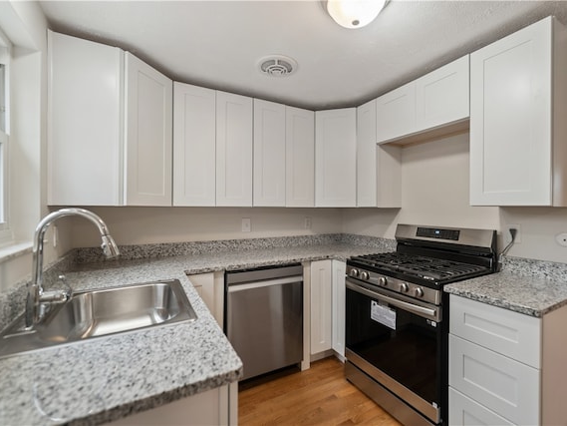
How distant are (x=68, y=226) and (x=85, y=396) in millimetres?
1705

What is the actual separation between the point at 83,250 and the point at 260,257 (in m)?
1.25

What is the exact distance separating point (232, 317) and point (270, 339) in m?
0.36

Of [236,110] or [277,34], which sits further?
[236,110]

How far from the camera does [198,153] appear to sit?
2147 millimetres

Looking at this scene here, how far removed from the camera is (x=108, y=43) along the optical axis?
5.62 ft

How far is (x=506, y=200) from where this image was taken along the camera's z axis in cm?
144

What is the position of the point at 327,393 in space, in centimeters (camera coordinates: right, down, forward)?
(31, 127, 194)

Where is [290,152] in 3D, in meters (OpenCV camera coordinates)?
(0.07, -0.55, 2.49)

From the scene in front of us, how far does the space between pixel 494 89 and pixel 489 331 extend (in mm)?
1272

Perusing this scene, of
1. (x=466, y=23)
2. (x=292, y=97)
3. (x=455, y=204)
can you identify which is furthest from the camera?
(x=292, y=97)

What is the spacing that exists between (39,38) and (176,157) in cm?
89

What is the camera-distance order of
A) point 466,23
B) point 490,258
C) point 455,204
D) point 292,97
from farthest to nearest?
point 292,97
point 455,204
point 490,258
point 466,23

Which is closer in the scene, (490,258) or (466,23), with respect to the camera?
(466,23)

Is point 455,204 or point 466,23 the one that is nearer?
point 466,23

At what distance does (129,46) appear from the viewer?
1723mm

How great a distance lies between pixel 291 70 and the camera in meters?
1.91

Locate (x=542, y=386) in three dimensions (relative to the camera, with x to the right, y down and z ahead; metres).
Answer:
(1.09, 0.73, 1.10)

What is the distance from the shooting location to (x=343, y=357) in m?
2.27

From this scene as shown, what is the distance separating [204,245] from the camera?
244 centimetres

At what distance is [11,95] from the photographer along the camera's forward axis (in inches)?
53.4

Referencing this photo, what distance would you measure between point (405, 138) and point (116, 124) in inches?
77.9

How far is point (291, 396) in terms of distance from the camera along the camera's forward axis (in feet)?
6.30
